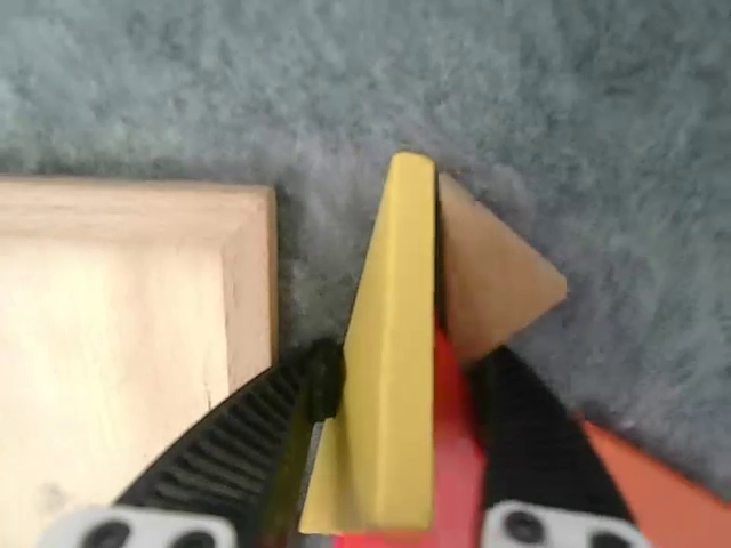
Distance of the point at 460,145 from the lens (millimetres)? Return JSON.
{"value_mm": 106}
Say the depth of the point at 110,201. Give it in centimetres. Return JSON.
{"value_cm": 10.3}
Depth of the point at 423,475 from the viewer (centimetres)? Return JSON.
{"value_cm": 8.0}
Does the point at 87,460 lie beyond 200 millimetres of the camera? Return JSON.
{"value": false}
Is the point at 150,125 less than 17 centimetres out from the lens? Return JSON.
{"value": true}
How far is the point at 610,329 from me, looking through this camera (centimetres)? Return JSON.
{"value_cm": 11.8}
